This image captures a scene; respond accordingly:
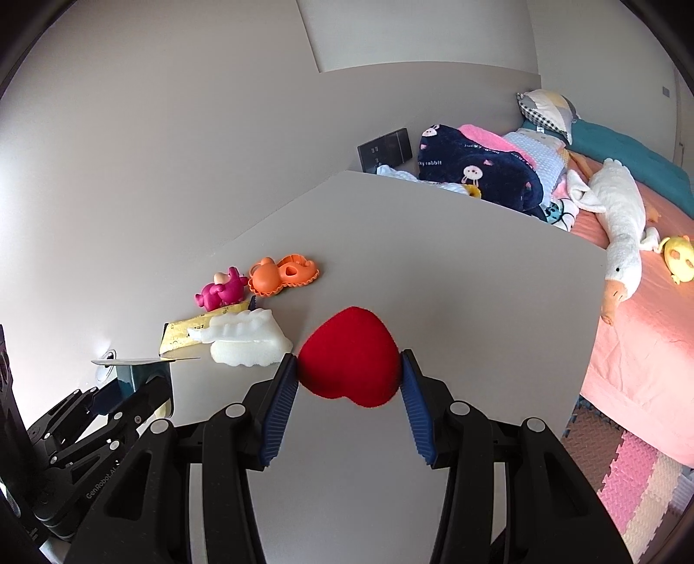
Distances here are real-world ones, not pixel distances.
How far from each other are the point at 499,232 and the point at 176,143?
0.447m

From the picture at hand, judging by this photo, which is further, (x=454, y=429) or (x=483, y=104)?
(x=483, y=104)

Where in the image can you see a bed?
(650, 304)

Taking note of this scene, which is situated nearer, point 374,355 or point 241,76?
point 374,355

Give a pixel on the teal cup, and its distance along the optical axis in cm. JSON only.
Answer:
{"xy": [140, 375], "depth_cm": 12.5}

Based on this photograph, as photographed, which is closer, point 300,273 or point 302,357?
point 302,357

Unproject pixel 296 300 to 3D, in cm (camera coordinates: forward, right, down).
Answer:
(27.6, -5.5, 0.8)

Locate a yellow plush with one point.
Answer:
(678, 256)

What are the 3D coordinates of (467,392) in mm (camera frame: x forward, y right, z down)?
(171, 87, 73)

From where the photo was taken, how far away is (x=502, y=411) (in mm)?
153

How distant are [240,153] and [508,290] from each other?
409mm

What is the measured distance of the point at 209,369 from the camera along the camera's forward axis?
0.781 ft

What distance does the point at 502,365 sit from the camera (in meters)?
0.177

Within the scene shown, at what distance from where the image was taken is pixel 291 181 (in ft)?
1.443

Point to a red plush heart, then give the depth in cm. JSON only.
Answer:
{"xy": [348, 362], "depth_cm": 10.6}

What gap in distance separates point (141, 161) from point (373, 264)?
1.143 ft

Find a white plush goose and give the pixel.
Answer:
(615, 217)

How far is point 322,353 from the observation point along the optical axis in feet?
0.361

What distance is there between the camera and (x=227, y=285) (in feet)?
0.911

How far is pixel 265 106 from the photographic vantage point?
1.100 feet

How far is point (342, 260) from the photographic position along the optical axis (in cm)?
30.5

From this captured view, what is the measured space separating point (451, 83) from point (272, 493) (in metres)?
0.990
